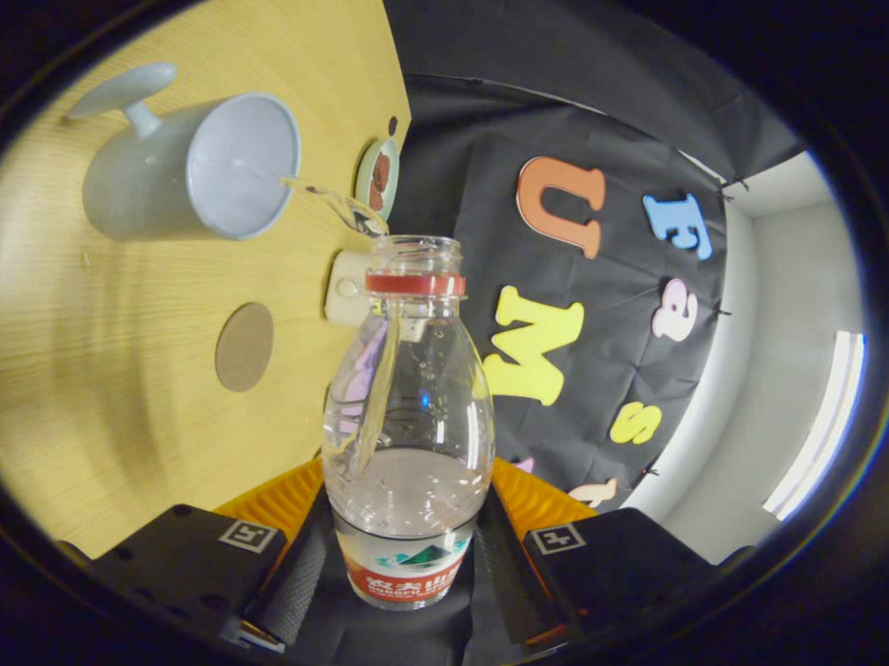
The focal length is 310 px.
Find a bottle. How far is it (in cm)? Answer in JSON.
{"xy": [409, 445], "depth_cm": 8.5}
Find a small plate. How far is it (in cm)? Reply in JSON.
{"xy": [383, 147], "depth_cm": 44.2}
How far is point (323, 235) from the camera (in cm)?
38.1
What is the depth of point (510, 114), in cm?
65.7
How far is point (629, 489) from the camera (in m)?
1.018
